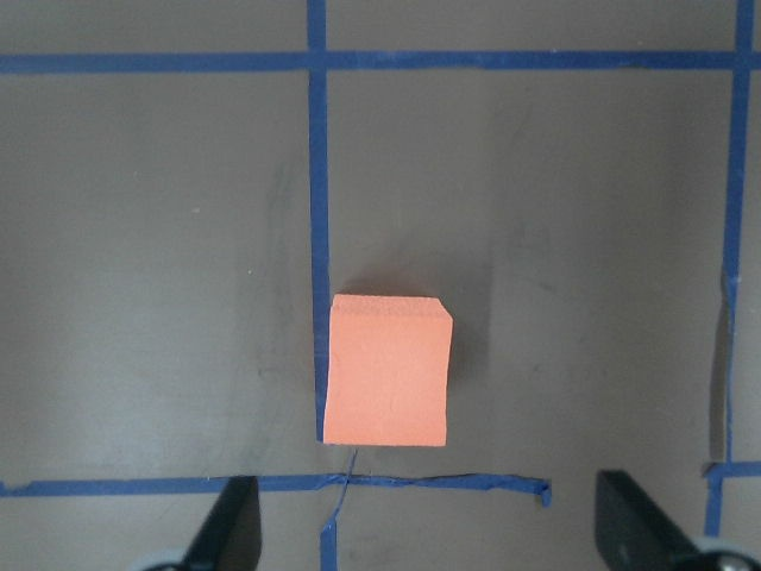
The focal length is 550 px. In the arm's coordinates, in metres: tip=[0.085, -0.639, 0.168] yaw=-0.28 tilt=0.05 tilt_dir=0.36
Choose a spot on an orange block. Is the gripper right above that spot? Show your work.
Orange block: at (389, 342)
Going straight down, the gripper lands at: (401, 394)
Error right in the picture ≈ -0.004 m
Error up in the picture ≈ 0.026 m
Picture right, in the arm's axes = (cos(yaw), sin(yaw)) = (cos(-0.28), sin(-0.28)) = (0.961, -0.276)
Picture up, in the arm's axes = (-sin(yaw), cos(yaw)) = (0.276, 0.961)
Move = error right × picture right + error up × picture up = -0.004 × (0.961, -0.276) + 0.026 × (0.276, 0.961) = (0.003, 0.026) m
Goal = tip + move = (0.085, -0.639) + (0.003, 0.026) = (0.088, -0.613) m
Distance to move = √(0.003² + 0.026²) = 0.026 m
Lined up (within 0.02 m)? 0.026 ≥ 0.02, so no
